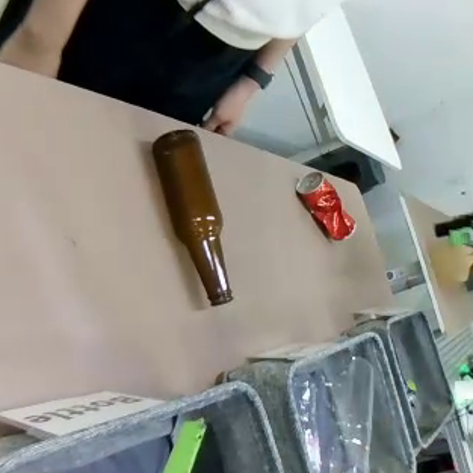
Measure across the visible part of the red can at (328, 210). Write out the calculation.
Real size: about 12.9 cm
Opposite edges: (304, 175), (347, 236)
Apparent size = sqrt((347 - 304)^2 + (236 - 175)^2) = 75 px
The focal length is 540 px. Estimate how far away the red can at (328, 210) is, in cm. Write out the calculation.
Distance = focal length * real size / apparent size = 540 * 12.9 / 75 = 92.9 cm
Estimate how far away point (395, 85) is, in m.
3.56
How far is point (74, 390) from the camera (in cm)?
40.0
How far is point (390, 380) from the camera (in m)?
0.77
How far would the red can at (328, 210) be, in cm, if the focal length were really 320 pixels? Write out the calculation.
Distance = focal length * real size / apparent size = 320 * 12.9 / 75 = 55.0 cm
